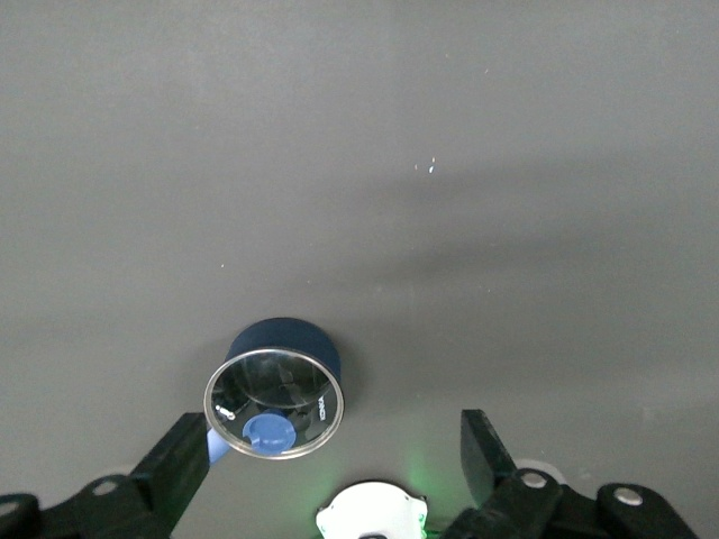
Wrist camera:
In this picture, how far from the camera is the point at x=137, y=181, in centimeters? Around 50.6 cm.
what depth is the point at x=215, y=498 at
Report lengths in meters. It's 0.715 m away.
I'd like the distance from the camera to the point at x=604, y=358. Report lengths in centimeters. 63.7 cm or so.
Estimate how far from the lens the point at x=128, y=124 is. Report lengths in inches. I'd estimate 18.9 in.
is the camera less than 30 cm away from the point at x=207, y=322 Nope
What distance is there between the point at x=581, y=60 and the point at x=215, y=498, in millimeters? approx 813 mm
